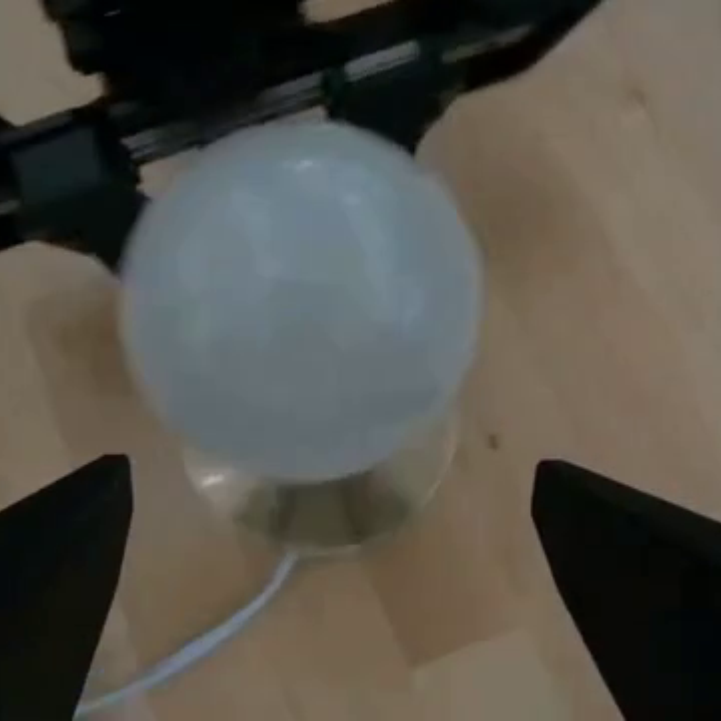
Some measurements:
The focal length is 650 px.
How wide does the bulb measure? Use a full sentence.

The true width of the bulb is 2.3 inches.

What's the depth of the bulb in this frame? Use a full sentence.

The bulb is at a depth of 4.0 inches.

